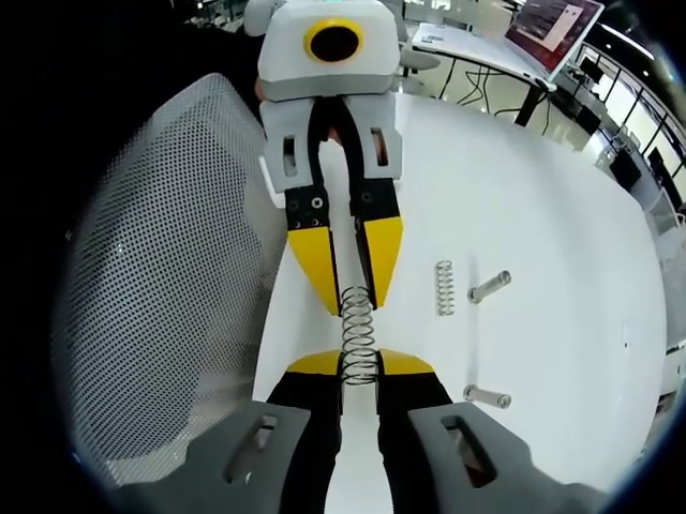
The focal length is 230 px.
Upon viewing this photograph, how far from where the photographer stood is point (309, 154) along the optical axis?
112 millimetres

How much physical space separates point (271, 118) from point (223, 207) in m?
0.114

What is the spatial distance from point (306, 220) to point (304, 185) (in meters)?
0.018

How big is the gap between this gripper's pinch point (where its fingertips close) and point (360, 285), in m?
0.092

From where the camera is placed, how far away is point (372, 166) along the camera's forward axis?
0.373ft

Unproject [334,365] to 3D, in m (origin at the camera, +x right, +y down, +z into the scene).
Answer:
(-0.007, 0.050, 0.092)

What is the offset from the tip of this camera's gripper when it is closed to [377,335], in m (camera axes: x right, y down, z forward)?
(0.019, 0.011, 0.066)

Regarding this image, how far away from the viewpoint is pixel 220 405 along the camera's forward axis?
171 millimetres

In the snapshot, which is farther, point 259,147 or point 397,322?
point 259,147

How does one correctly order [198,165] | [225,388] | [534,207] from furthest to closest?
[534,207], [225,388], [198,165]

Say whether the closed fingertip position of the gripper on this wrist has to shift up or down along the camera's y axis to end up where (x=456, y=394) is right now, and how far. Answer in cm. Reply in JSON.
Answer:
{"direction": "down", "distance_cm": 6.8}

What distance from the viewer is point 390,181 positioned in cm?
11.6

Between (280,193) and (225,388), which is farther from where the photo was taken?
(225,388)

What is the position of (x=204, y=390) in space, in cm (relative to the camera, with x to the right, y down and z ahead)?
(-13.8, 12.9, 15.0)

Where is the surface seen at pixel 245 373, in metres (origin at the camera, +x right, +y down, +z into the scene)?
(-0.124, 0.141, 0.219)

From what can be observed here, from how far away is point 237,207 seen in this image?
0.659ft

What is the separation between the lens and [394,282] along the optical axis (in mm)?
213

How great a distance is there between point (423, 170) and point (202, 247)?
0.271m

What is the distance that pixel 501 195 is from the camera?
26.2 cm

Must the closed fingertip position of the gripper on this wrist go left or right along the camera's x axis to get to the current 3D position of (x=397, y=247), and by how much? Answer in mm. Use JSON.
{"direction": "right", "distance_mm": 19}

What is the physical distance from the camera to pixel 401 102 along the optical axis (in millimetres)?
361

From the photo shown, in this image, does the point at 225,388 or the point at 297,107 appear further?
the point at 225,388

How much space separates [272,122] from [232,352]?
212 mm

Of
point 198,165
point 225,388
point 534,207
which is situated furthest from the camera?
point 534,207

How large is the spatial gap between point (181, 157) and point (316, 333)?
7.60 inches

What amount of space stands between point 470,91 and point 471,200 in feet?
8.823

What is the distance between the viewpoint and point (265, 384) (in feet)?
0.564
